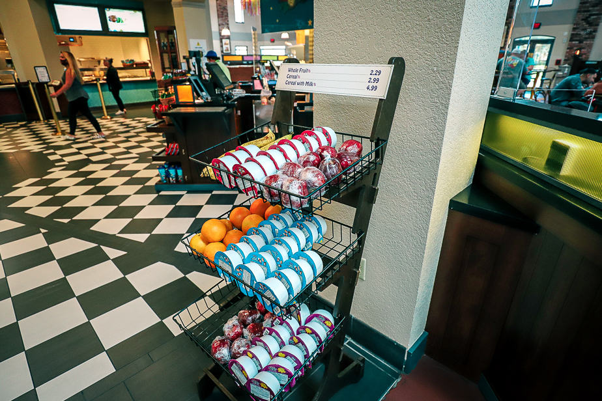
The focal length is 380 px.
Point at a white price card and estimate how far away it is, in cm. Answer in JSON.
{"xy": [336, 79], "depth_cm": 141.9}
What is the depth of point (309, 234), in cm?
150.8
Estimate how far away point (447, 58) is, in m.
1.435
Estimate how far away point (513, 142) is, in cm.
171.5
